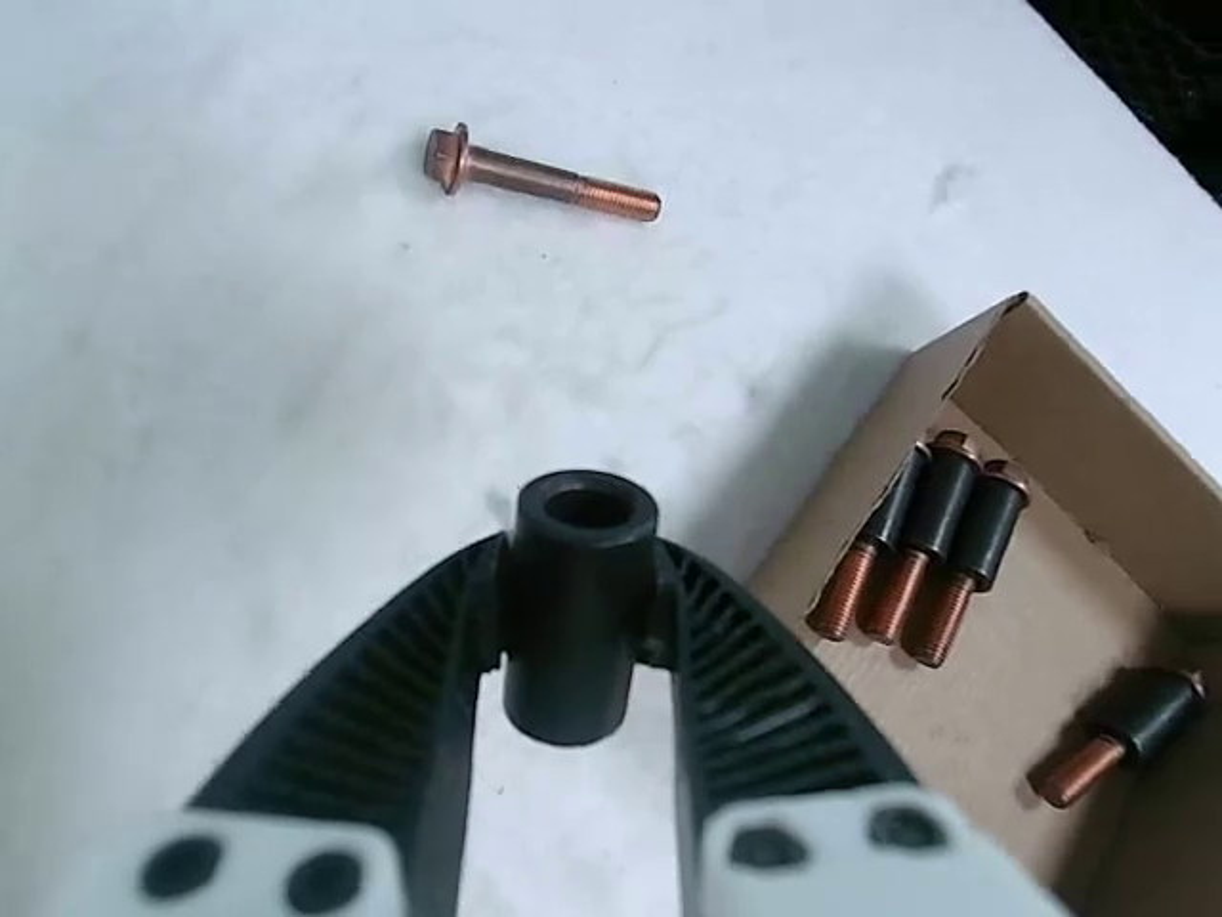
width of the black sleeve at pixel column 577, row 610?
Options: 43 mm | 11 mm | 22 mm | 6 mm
22 mm
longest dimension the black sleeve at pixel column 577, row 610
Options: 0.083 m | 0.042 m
0.042 m
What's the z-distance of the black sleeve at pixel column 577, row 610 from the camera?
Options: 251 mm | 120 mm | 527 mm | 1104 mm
120 mm
